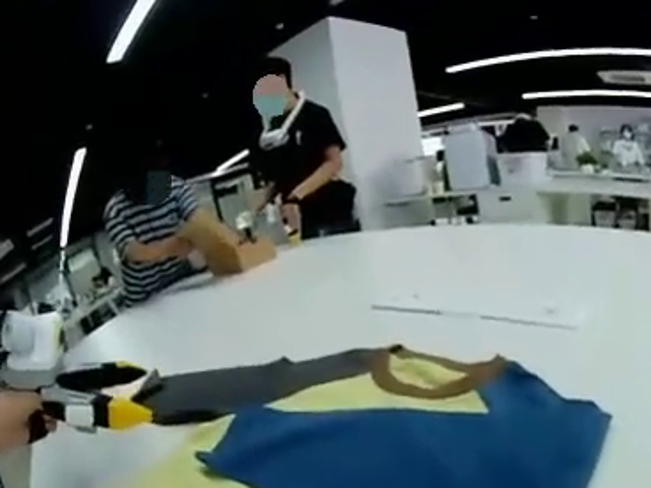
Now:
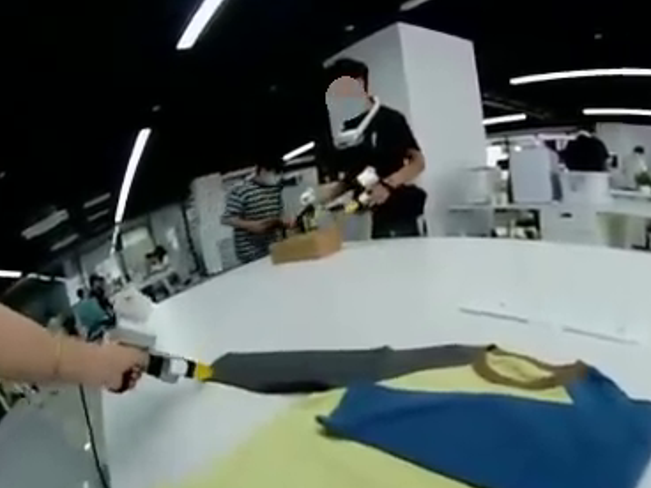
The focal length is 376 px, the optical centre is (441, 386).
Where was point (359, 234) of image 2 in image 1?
[290, 236]
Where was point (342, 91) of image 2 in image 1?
[266, 89]
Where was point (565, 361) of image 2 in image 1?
[481, 358]
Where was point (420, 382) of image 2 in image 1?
[311, 401]
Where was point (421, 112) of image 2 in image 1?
[353, 107]
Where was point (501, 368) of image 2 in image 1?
[405, 375]
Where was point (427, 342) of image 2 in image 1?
[331, 349]
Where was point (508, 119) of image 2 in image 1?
[445, 109]
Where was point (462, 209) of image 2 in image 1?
[399, 202]
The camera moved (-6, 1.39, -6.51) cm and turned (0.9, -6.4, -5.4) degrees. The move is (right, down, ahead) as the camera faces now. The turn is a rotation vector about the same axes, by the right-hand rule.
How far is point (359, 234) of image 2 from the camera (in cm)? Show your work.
In image 1: (290, 236)
Lens distortion: too large to triangulate
Estimated depth: about 157.5 cm
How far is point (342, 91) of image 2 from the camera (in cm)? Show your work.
In image 1: (266, 89)
Lens distortion: too large to triangulate
Estimated depth: about 123.3 cm
